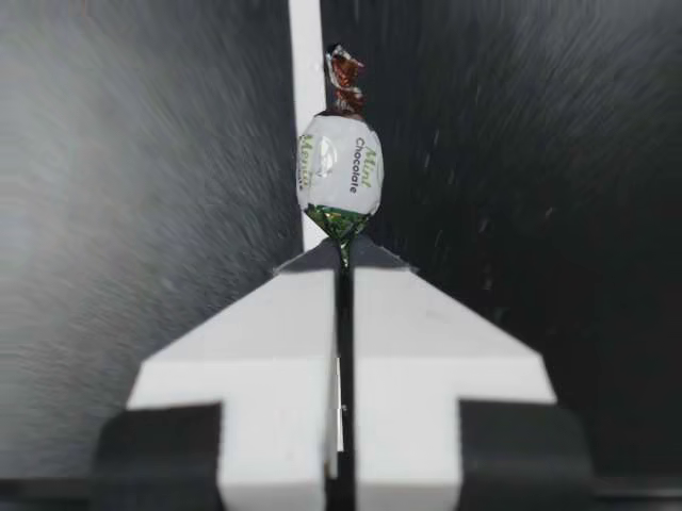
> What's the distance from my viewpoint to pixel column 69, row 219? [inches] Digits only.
8.4
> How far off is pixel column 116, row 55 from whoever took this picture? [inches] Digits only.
8.1
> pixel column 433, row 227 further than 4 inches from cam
yes
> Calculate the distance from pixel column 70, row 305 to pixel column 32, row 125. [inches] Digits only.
2.3
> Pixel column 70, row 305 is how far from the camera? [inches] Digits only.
8.4
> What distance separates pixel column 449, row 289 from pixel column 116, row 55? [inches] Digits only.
4.9
